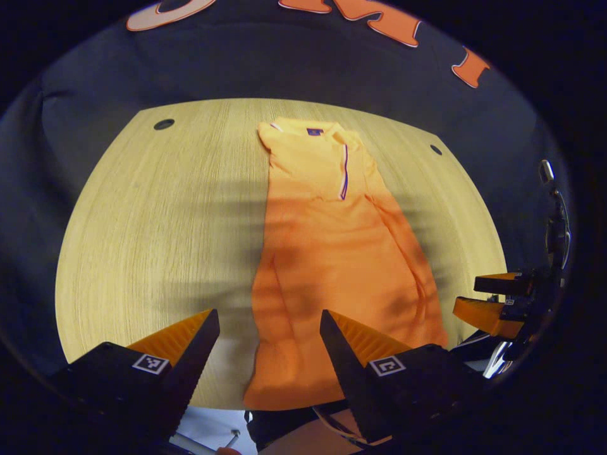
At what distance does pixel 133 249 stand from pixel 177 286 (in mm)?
101

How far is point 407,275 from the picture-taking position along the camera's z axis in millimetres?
286

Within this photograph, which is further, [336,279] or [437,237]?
[437,237]

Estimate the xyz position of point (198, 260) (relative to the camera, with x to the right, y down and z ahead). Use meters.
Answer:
(-0.139, 0.050, 0.241)

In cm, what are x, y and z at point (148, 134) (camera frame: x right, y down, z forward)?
(-37.5, -27.6, 34.7)

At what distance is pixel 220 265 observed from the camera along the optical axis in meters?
0.24

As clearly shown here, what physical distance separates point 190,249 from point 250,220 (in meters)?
0.10

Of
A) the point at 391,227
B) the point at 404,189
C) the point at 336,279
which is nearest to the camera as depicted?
the point at 336,279

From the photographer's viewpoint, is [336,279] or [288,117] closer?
[336,279]

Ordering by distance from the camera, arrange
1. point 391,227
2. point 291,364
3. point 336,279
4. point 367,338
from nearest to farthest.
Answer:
point 367,338 → point 291,364 → point 336,279 → point 391,227

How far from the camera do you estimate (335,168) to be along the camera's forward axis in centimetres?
36.5

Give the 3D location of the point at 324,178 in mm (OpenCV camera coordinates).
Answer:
(39, -97, 347)

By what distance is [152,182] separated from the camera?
0.934ft

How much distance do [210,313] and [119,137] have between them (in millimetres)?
594

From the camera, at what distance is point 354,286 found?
0.855 ft

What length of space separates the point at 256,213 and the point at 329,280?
0.15 meters

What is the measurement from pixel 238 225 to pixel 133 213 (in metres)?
0.19

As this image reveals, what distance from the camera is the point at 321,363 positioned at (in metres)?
0.20

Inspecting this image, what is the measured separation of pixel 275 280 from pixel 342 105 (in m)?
0.63

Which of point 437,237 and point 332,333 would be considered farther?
point 437,237

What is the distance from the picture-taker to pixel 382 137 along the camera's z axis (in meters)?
0.50

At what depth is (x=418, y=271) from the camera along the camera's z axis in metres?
0.29

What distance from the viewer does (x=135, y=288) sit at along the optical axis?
0.643 ft
